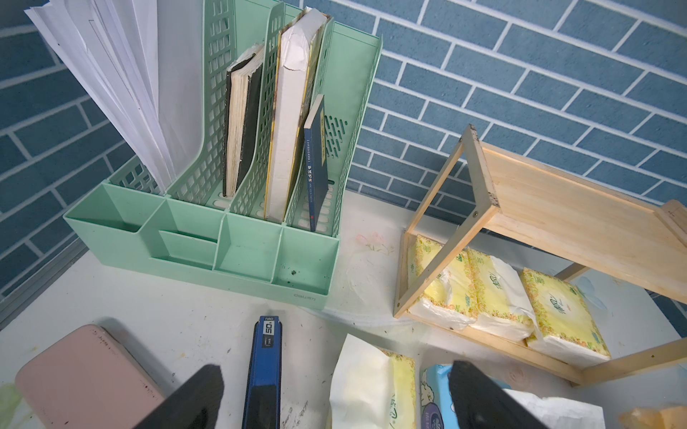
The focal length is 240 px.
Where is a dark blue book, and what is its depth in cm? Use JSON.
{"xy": [313, 127], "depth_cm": 34.7}
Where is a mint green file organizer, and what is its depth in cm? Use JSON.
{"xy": [173, 225], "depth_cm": 35.3}
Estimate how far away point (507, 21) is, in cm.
35.4
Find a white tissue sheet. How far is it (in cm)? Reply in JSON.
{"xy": [361, 392], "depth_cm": 26.8}
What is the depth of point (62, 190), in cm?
36.5
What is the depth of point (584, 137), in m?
0.429
